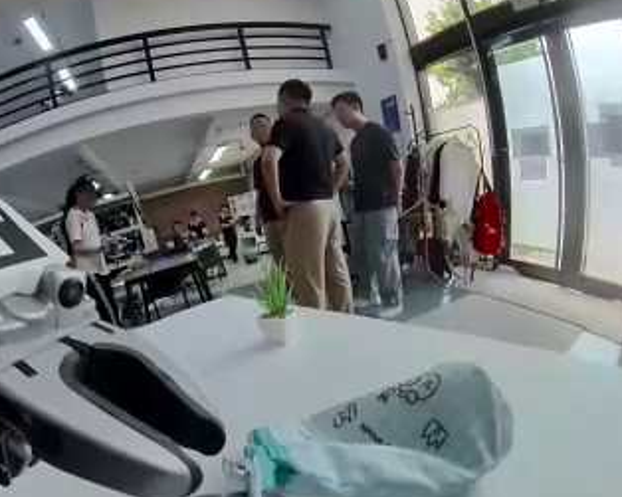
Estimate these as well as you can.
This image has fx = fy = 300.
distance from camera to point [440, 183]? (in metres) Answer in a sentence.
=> Judging by eye, point [440, 183] is 3.2 m from the camera.
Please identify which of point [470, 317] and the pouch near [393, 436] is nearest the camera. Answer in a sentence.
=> Of point [470, 317] and the pouch near [393, 436], the lower depth value goes to the pouch near [393, 436].
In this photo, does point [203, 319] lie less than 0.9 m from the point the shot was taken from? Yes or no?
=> yes
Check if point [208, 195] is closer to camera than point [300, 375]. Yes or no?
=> no
